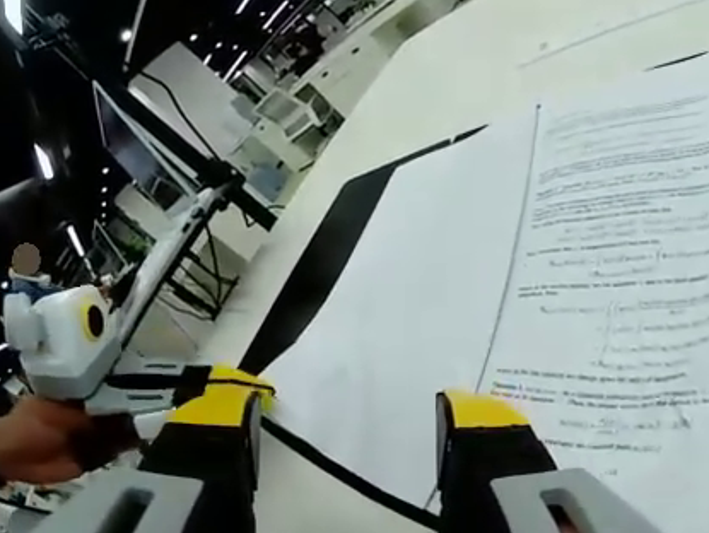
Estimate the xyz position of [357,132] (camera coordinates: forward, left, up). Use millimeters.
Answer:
(626, -8, 243)

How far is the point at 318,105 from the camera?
2982 mm

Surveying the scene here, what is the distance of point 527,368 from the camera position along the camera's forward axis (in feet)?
0.488

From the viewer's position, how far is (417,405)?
182mm

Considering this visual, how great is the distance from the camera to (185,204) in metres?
0.517

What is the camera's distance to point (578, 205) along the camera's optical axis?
178mm

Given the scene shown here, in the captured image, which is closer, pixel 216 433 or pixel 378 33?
pixel 216 433

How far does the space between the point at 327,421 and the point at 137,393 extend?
13.0 cm

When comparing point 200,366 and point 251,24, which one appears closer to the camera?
point 200,366

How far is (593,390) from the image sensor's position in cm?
11.7

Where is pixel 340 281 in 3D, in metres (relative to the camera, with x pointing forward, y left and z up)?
(0.336, 0.013, -0.014)

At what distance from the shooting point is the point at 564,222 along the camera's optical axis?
0.589 ft

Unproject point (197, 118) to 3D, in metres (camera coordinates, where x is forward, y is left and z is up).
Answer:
(3.897, 1.943, 1.810)

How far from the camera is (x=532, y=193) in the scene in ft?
0.700

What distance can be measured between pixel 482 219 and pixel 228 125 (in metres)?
4.486

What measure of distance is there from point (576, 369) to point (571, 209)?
3.82 inches

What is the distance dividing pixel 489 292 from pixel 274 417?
18.8cm

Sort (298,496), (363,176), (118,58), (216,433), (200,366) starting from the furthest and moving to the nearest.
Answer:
(118,58), (363,176), (200,366), (298,496), (216,433)

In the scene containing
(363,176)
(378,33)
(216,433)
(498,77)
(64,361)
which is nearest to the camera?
(216,433)

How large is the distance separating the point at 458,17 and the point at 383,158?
56.4 cm

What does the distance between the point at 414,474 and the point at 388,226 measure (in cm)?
22.5

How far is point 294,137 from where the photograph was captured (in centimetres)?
322.1

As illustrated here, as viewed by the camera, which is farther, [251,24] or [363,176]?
[251,24]
